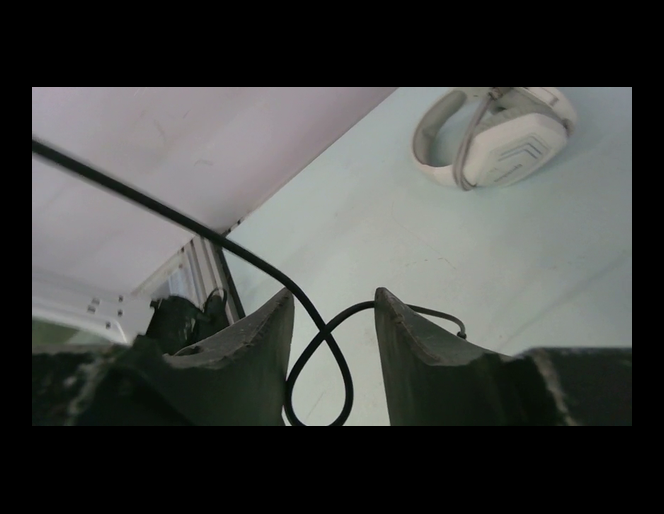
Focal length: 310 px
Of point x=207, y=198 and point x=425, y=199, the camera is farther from point x=207, y=198.
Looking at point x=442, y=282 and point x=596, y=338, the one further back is point x=442, y=282.
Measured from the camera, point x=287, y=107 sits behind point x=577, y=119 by 8.6 inches.
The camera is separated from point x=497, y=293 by 14.3 inches.
